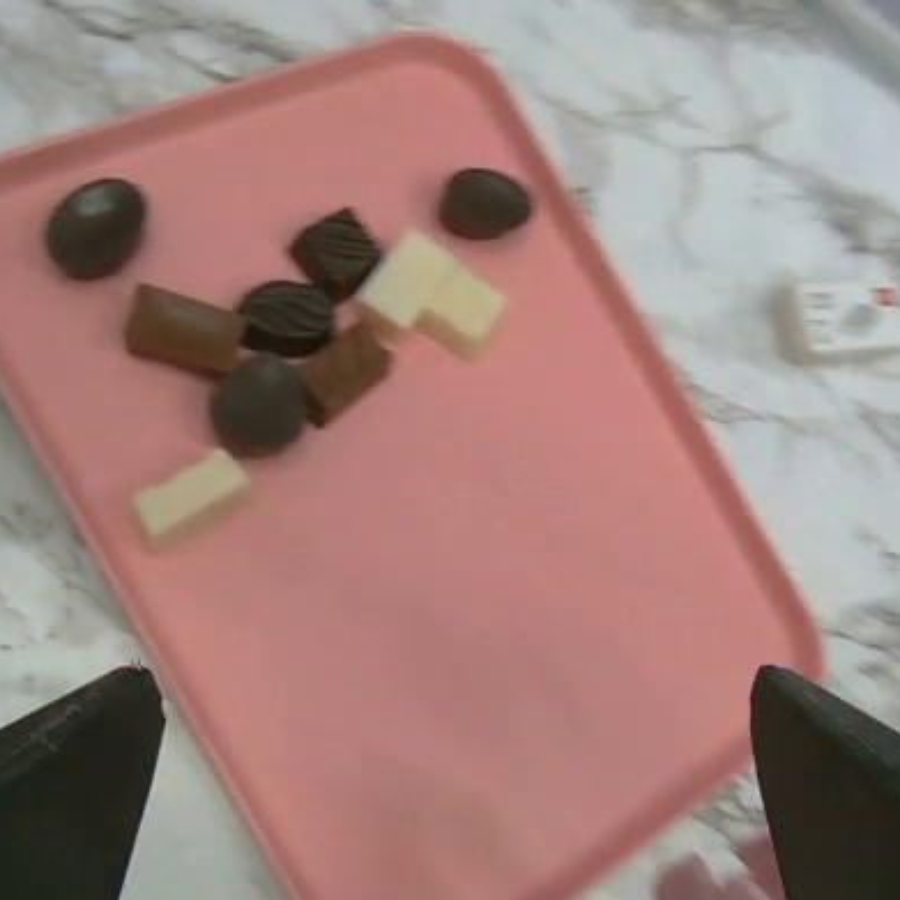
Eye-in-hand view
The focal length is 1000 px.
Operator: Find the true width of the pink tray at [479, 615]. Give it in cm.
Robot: 22.0 centimeters
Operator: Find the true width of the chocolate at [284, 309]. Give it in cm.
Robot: 2.8 centimeters
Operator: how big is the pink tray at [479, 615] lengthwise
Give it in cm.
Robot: 30.9 centimeters
